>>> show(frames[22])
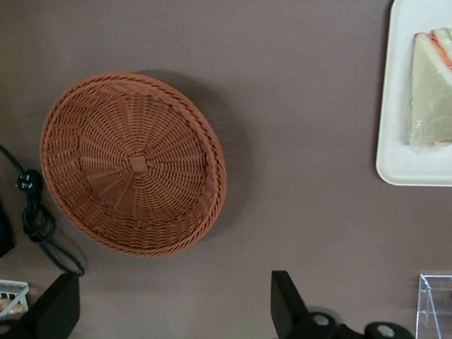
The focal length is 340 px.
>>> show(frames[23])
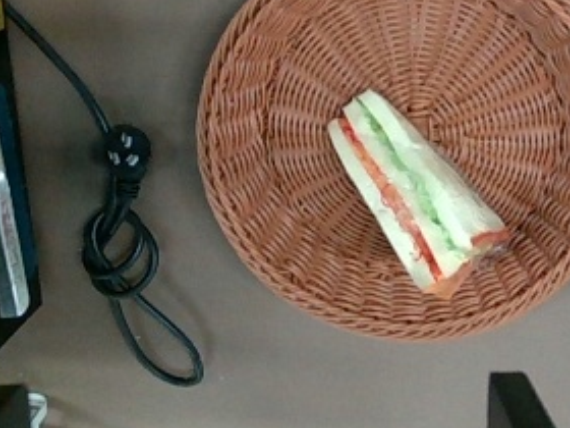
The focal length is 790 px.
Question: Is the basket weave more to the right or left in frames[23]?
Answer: right

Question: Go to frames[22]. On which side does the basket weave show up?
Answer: left

